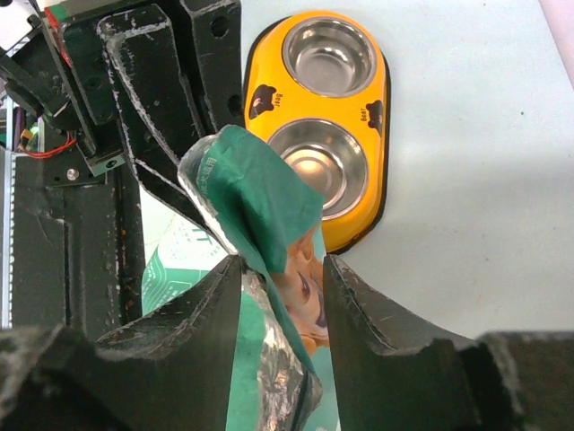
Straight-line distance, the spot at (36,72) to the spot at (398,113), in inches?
I get 18.4 in.
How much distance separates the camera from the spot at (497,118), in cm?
Somewhere near 60.9 cm.
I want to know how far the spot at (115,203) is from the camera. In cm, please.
Roughly 48.7 cm from the viewpoint.
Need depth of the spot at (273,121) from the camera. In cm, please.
Estimated at 50.1 cm.
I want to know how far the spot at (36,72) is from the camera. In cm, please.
It's 37.5 cm away.
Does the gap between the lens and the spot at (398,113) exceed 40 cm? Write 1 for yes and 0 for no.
1
